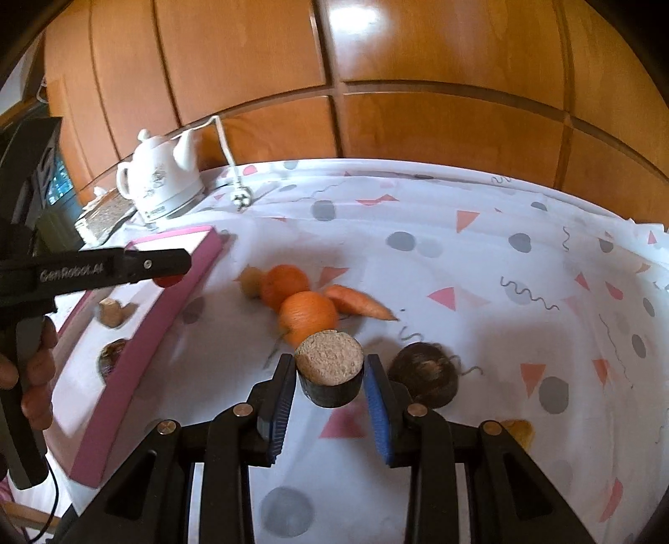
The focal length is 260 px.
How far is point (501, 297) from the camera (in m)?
0.188
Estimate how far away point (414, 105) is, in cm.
29.8
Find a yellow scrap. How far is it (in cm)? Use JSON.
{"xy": [519, 431], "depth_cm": 9.5}
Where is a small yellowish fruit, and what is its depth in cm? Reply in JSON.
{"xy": [251, 283], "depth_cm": 21.3}
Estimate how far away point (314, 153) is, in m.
0.416
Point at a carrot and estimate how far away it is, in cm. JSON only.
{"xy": [360, 304], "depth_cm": 19.2}
